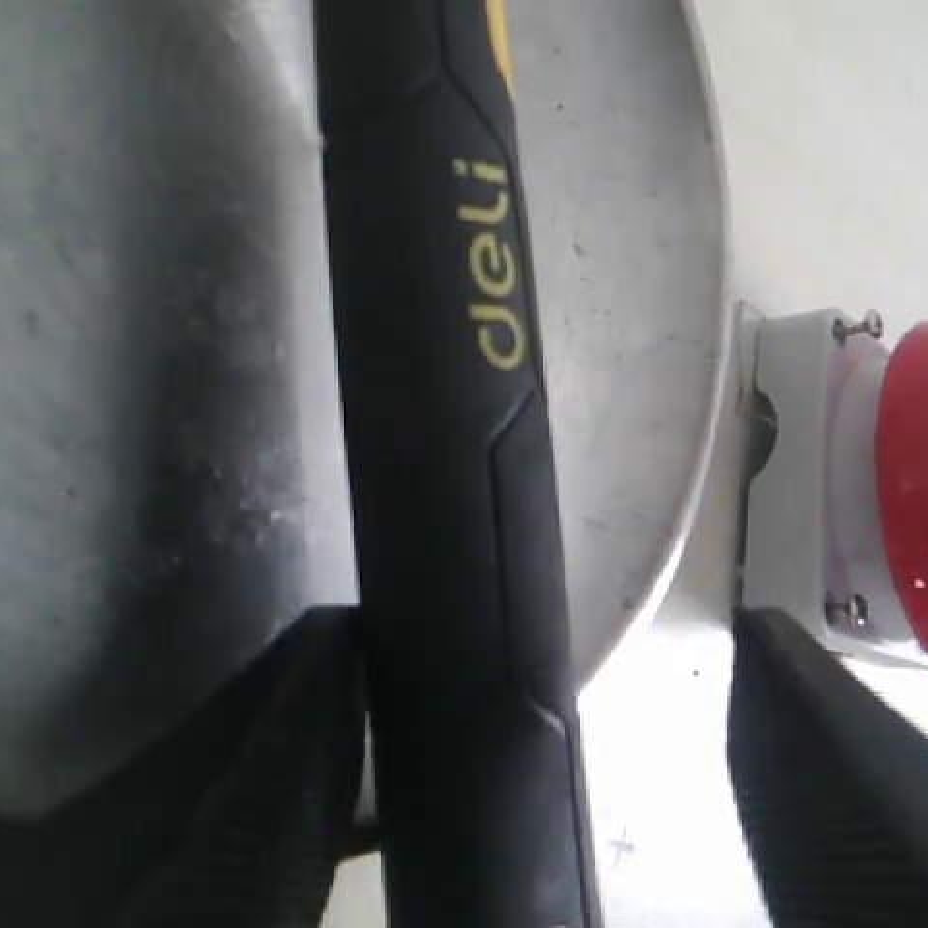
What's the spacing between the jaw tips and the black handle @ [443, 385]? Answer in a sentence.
From the fingertips, the distance to the black handle comes to 0.041 metres.
